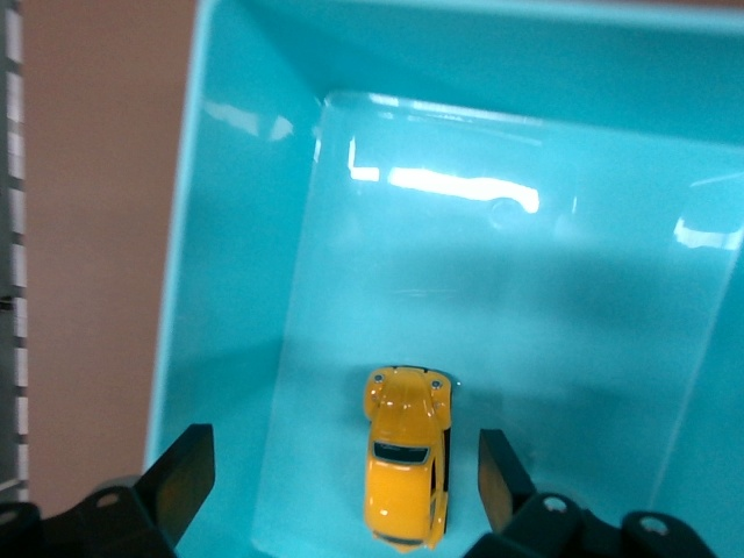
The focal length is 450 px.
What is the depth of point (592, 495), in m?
0.25
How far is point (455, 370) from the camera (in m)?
0.26
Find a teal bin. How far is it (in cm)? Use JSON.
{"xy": [479, 191], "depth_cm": 24.8}
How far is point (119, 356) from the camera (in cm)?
31.9
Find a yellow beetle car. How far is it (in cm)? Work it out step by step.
Location: (407, 398)
Endpoints: (367, 459), (448, 459)
Apparent size = 448 - 367 = 81 px
Actual size: about 4.5 cm
Distance = focal length * actual size / apparent size = 450 * 4.5 / 81 = 25.0 cm
